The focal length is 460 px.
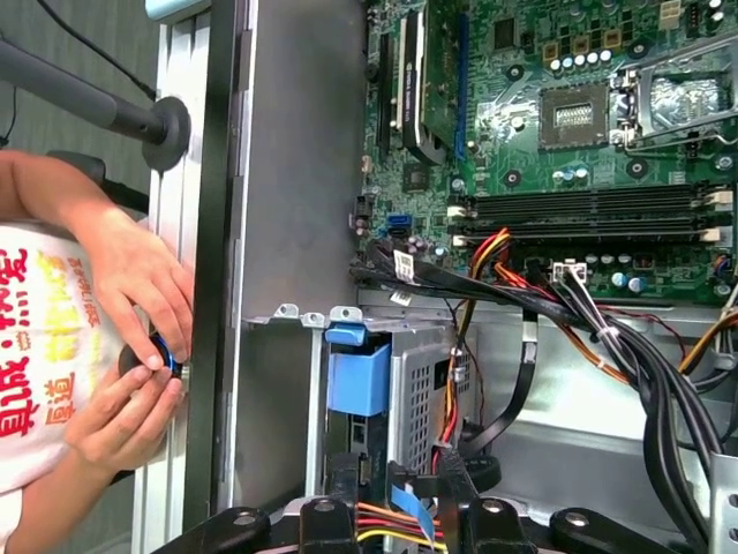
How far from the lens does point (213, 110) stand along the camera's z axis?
232 mm

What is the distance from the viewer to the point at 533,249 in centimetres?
30.1

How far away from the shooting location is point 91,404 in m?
0.427

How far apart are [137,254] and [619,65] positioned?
44.6 centimetres

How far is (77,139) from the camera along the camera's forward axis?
6.603 ft

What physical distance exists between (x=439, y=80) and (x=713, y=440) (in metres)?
0.240

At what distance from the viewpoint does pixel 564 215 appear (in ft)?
0.958

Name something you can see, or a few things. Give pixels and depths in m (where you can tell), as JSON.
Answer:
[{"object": "blue carrier", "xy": [359, 374], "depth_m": 0.204}, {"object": "coloured wires", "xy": [388, 515]}]

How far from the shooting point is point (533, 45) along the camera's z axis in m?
0.310

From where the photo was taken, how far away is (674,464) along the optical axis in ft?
0.582

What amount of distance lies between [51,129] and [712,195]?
2.588m

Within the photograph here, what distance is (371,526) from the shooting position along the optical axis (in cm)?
19.7

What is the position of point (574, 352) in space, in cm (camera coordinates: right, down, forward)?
(13.9, 4.7, 30.5)

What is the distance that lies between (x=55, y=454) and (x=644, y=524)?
26.00 inches

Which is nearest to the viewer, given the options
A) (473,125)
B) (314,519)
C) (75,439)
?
(314,519)

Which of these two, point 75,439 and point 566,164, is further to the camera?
point 75,439

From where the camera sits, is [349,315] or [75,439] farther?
[75,439]

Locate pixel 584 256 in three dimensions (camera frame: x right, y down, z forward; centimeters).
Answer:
(13.6, -1.6, 28.4)
